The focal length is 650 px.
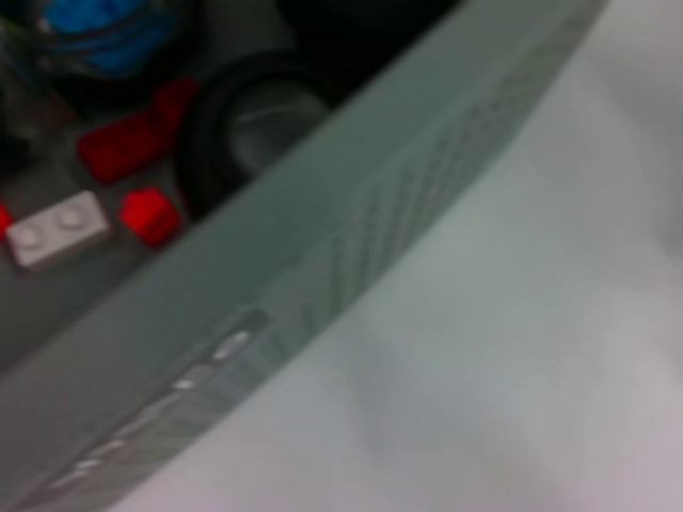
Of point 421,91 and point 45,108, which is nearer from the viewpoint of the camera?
point 421,91

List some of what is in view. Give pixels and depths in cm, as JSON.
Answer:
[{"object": "dark round cup-like vessel", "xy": [257, 118], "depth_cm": 20.8}, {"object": "white two-stud brick", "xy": [59, 226], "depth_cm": 22.8}]

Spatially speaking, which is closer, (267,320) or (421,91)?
(421,91)

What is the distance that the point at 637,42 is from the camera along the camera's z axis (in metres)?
0.26

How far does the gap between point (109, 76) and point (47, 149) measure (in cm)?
4.0

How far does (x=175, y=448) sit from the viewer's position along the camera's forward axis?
0.19 m

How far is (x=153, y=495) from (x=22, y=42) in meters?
0.15

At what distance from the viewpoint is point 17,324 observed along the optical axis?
0.23 meters

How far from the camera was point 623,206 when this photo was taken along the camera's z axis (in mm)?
244

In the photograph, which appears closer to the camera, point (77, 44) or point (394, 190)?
point (394, 190)

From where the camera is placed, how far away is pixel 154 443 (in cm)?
16.0

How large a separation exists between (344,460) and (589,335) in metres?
0.10

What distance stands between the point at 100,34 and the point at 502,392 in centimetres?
18.0

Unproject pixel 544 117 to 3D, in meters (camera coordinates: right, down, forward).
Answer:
(0.081, -0.055, 0.253)

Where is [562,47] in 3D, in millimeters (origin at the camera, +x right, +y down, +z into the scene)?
(56, -52, 160)

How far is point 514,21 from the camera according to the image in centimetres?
8.9

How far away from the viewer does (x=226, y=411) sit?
8.04 inches

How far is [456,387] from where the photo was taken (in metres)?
0.23
